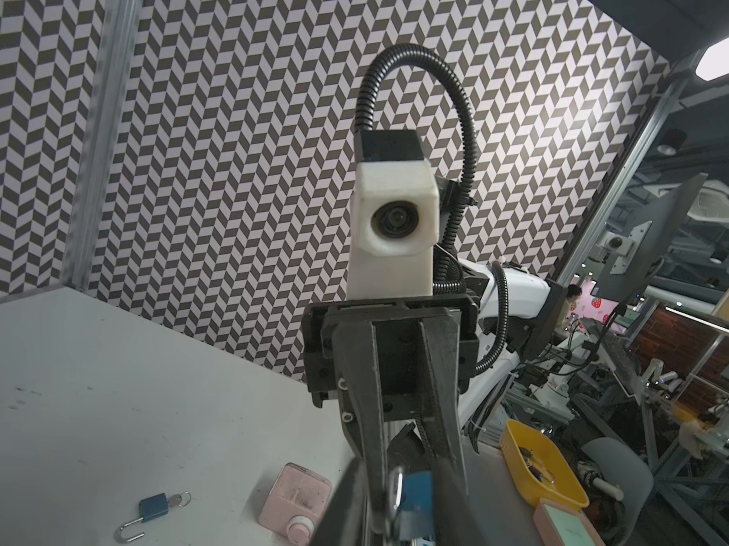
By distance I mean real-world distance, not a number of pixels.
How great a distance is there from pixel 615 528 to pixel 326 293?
1074mm

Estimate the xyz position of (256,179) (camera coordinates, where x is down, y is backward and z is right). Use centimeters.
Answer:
(-18.1, -69.8, -22.5)

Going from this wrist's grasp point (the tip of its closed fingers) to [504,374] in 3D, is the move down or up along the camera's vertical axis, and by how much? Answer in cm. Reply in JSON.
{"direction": "down", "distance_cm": 8.7}

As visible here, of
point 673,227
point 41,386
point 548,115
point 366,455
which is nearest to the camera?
point 366,455

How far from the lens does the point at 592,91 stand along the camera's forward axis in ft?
2.080

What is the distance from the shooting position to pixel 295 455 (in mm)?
518

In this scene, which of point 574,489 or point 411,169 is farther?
point 574,489

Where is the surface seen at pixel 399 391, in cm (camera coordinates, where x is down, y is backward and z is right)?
(6.4, -16.8, 2.1)

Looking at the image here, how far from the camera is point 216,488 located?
420mm

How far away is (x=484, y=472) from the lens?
0.664 m

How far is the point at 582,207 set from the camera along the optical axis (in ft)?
2.227

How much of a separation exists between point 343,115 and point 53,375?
0.637m

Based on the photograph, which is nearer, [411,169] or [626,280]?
[411,169]

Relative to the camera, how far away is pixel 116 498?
372 millimetres

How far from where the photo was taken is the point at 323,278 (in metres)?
0.738

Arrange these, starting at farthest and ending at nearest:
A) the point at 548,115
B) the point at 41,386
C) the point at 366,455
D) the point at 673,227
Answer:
1. the point at 548,115
2. the point at 673,227
3. the point at 41,386
4. the point at 366,455

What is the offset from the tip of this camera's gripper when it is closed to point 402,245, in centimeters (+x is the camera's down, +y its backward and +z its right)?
(-6.9, -4.5, 0.9)

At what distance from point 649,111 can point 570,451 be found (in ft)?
3.438

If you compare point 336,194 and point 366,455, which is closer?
point 366,455

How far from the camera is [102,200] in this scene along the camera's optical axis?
71.2 centimetres

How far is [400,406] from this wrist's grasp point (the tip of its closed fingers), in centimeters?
7.8

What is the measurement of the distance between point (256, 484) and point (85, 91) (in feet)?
2.328

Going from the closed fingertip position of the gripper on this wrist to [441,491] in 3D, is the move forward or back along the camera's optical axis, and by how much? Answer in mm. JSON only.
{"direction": "back", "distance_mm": 18}

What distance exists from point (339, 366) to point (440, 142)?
0.634 m

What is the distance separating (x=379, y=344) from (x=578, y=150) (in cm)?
74.1

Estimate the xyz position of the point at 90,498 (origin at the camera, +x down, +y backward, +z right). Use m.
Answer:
(0.243, -0.363, -0.313)

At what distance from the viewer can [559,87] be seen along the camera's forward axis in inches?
25.05
